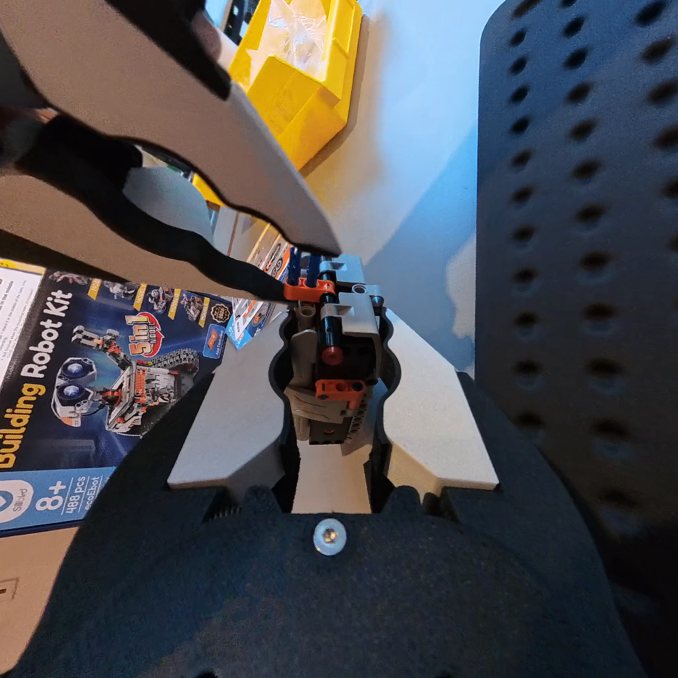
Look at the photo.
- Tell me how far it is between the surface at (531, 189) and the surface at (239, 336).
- 37.3 centimeters.
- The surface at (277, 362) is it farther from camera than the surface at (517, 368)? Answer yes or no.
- No.
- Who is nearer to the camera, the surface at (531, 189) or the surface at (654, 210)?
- The surface at (654, 210).
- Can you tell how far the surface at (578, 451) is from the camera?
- 10.3 centimeters.
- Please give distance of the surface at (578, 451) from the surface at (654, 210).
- 9.1 centimeters.
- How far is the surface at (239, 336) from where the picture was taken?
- 41.5 centimeters.
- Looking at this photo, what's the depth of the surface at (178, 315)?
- 42.1 centimeters.
